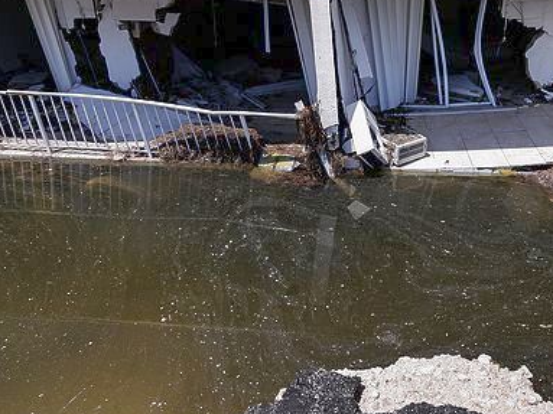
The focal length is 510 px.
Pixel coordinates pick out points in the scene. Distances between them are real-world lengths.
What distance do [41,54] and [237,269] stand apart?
9.47 m

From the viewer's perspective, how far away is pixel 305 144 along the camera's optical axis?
6510mm

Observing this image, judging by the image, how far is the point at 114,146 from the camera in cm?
761

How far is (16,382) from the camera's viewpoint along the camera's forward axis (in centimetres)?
387

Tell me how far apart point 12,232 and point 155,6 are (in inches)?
162

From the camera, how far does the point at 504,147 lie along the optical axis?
6.67 metres

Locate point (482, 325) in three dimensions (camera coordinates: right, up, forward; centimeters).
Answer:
(164, -94, 392)

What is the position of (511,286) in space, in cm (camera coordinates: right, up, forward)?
(208, -70, 433)

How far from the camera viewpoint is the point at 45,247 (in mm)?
5568

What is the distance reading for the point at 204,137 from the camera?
7180 millimetres

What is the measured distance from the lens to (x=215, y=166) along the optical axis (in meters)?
7.12

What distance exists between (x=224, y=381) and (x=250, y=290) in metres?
1.08

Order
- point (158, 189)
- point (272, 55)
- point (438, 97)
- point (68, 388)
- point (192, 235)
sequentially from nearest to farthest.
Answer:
1. point (68, 388)
2. point (192, 235)
3. point (158, 189)
4. point (438, 97)
5. point (272, 55)

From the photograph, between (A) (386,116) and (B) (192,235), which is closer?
(B) (192,235)

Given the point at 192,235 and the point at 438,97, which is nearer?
the point at 192,235

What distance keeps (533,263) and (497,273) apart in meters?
0.42

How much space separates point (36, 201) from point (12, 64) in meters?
6.31

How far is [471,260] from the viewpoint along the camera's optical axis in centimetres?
474

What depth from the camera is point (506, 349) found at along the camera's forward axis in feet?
12.0

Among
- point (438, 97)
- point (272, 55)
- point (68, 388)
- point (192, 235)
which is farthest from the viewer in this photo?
point (272, 55)

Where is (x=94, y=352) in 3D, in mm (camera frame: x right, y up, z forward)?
(-1361, -1102, 4082)

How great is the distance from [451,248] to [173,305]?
268cm

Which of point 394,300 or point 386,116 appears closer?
point 394,300
